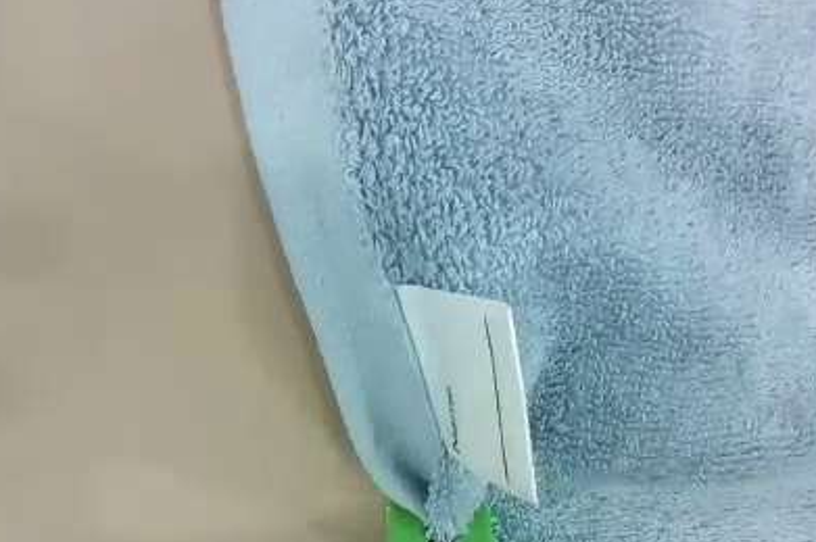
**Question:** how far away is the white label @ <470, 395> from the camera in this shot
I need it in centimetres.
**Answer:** 13.4cm

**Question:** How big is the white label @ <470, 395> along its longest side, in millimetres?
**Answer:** 39mm

